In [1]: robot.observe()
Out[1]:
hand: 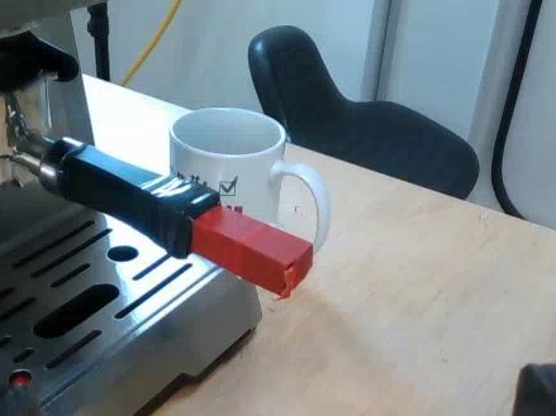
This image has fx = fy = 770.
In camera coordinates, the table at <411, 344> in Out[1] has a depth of 50 cm.
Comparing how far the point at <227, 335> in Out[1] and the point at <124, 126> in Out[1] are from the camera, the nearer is the point at <227, 335> in Out[1].
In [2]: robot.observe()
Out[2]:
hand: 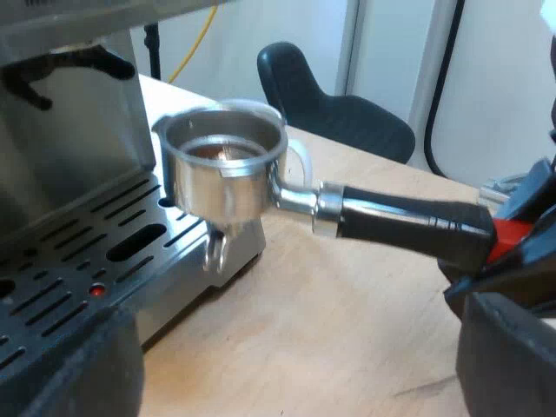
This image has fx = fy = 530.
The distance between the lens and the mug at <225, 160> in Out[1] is 50 cm.
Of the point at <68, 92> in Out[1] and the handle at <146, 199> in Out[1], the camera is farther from the point at <68, 92> in Out[1].
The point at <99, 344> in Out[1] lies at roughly 39 cm from the camera.
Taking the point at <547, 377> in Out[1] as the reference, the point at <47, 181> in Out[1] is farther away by 23 cm.
